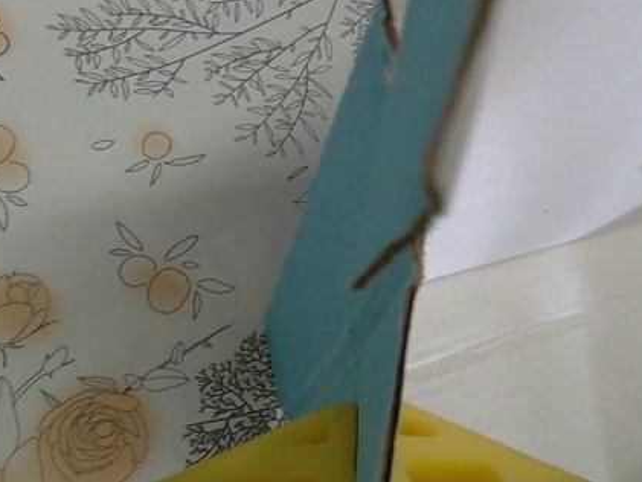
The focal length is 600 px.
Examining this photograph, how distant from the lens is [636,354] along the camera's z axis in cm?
21.1

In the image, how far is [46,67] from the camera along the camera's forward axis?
0.557 feet

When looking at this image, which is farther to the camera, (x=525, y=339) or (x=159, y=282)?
(x=525, y=339)

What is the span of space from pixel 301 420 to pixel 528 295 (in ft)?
0.453

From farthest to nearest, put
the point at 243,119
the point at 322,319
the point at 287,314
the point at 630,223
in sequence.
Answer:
the point at 630,223 → the point at 243,119 → the point at 287,314 → the point at 322,319

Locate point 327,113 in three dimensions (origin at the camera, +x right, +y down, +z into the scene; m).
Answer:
(0.002, -0.042, 0.193)

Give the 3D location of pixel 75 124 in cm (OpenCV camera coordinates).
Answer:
(-6.9, -3.3, 17.0)

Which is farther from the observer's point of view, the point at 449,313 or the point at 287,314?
the point at 449,313

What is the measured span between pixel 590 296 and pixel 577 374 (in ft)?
0.093

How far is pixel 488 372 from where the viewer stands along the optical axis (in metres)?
0.193

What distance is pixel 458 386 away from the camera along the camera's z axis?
0.622 feet

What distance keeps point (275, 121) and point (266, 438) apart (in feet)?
0.405

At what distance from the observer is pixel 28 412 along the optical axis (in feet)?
0.510

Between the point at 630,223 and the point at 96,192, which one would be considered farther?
the point at 630,223

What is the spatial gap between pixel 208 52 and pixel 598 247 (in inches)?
6.03

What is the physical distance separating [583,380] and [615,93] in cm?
12.6

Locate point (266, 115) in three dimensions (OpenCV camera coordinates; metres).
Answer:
(-0.017, -0.039, 0.186)

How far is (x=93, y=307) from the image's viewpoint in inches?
6.44

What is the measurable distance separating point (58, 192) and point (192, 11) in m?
0.069

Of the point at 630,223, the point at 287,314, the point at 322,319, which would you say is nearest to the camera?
the point at 322,319

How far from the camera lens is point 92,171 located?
16.9 centimetres

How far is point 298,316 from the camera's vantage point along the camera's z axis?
150 millimetres

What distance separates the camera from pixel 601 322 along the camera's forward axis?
0.209m
